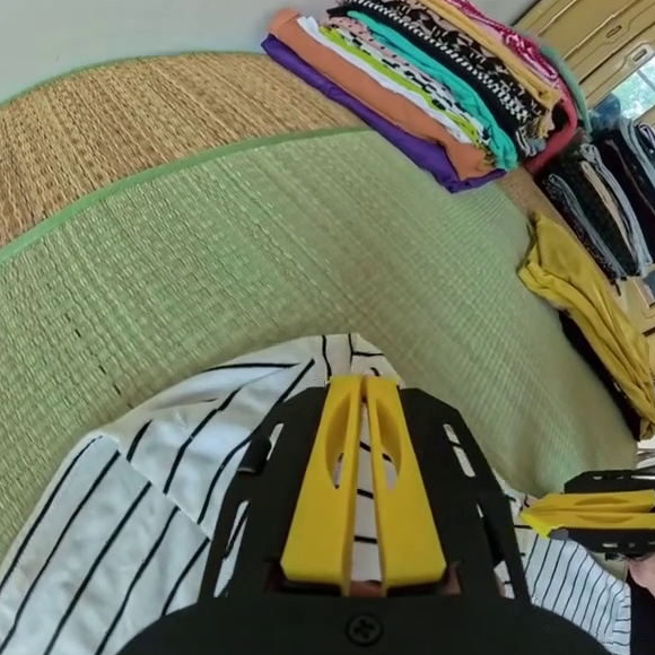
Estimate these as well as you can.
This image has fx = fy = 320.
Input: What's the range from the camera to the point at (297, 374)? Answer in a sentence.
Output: From the viewpoint of this photo, the point at (297, 374) is 22.2 cm away.
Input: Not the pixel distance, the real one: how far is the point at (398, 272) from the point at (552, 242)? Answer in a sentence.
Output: Measured point to point, the point at (398, 272) and the point at (552, 242) are 46.7 cm apart.
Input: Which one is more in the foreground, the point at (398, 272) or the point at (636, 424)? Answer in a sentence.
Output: Looking at the point at (398, 272) and the point at (636, 424), the camera sits closer to the point at (398, 272).
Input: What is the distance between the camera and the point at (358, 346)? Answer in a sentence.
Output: In camera coordinates, the point at (358, 346) has a depth of 25.7 cm.
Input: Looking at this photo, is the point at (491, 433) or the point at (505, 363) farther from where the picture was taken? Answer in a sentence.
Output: Depth comparison of the point at (491, 433) and the point at (505, 363): the farther is the point at (505, 363).
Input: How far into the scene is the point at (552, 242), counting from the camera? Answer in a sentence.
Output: Relative to the camera, the point at (552, 242) sits at a depth of 56.3 cm.
